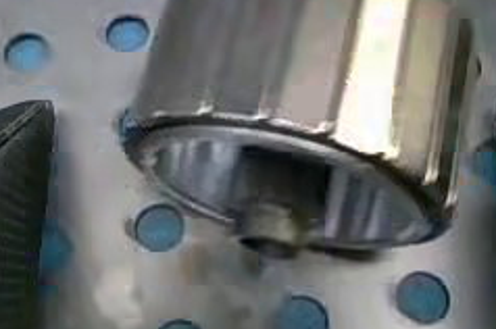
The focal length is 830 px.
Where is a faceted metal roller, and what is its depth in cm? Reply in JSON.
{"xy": [305, 92], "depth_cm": 7.8}
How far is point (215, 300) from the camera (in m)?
0.098
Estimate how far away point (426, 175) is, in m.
0.076
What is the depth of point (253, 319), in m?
0.097
